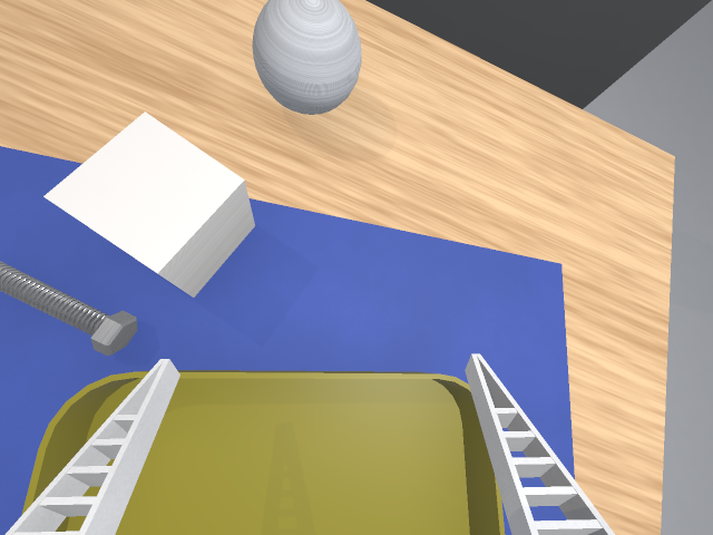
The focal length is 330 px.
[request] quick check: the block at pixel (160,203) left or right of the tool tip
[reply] It's left for the block at pixel (160,203).
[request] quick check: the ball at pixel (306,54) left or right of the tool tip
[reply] It's left for the ball at pixel (306,54).
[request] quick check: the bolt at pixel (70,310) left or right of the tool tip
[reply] It's left for the bolt at pixel (70,310).
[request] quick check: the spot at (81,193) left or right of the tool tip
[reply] It's left for the spot at (81,193).
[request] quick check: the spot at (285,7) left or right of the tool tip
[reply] It's left for the spot at (285,7).
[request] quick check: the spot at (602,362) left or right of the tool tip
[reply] It's right for the spot at (602,362).
